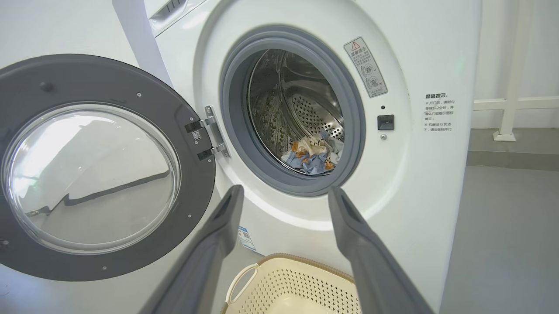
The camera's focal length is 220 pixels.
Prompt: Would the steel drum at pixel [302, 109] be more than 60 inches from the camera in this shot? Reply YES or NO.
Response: NO

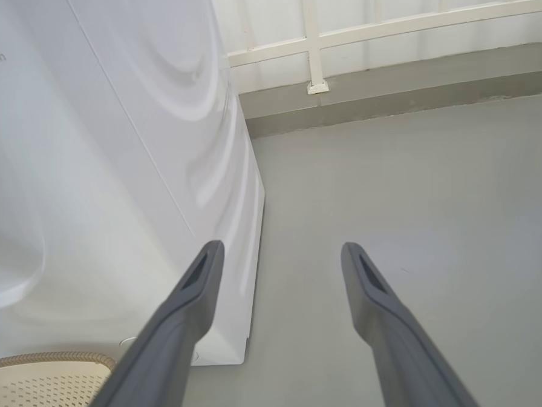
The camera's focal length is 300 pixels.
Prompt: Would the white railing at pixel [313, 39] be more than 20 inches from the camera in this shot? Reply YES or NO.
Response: YES

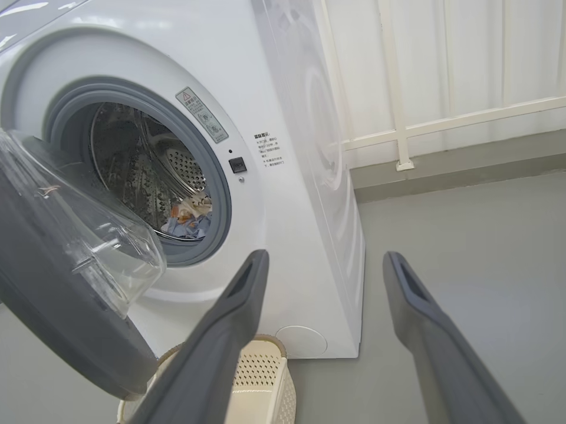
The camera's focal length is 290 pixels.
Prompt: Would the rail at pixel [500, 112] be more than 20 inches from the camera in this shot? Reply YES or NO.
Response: YES

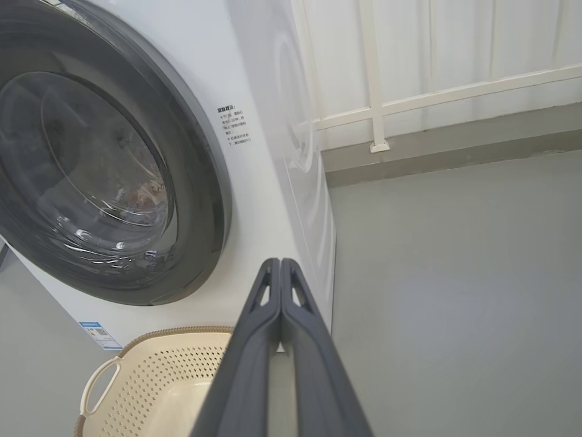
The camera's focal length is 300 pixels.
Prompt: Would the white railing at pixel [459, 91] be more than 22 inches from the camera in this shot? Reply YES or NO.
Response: YES

